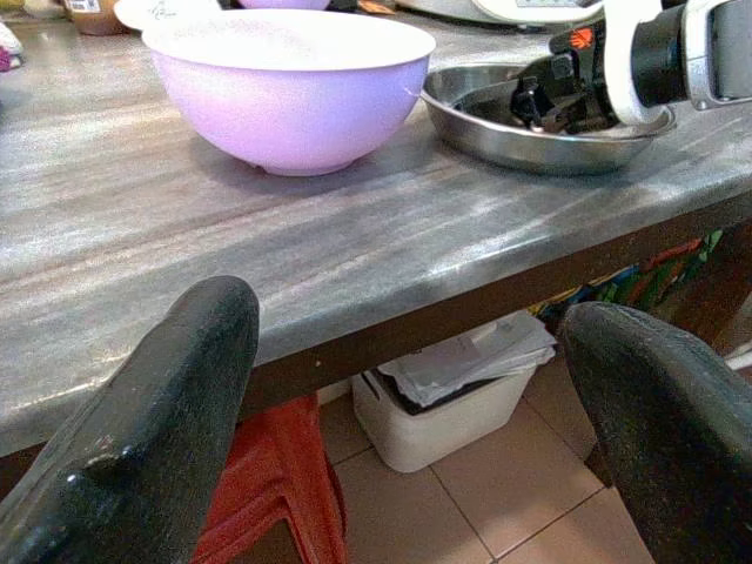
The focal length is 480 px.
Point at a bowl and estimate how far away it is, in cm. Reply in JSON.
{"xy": [296, 91], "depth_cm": 19.8}
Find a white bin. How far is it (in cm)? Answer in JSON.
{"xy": [408, 441], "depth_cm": 77.9}
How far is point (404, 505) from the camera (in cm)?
86.1
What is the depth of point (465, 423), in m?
0.85
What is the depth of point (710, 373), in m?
0.07
